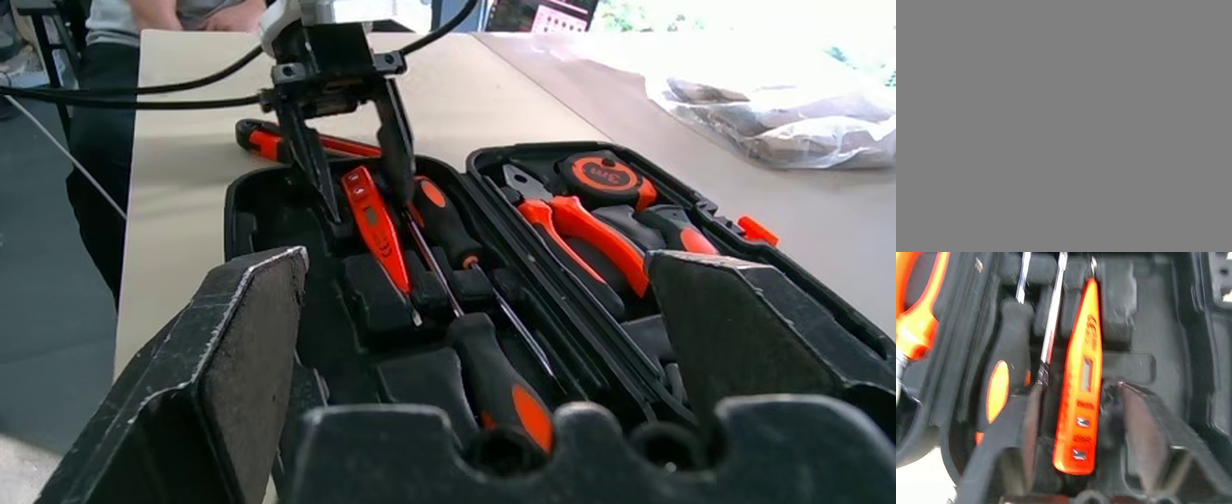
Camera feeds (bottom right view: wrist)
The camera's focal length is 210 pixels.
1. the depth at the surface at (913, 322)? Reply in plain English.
The depth of the surface at (913, 322) is 11.5 cm.
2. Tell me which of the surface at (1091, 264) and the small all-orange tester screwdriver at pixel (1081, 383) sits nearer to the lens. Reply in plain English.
Of the surface at (1091, 264) and the small all-orange tester screwdriver at pixel (1081, 383), the one in front from the camera's view is the small all-orange tester screwdriver at pixel (1081, 383).
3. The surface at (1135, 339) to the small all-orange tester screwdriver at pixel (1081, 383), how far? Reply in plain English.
Measured point to point, the surface at (1135, 339) and the small all-orange tester screwdriver at pixel (1081, 383) are 5.4 cm apart.
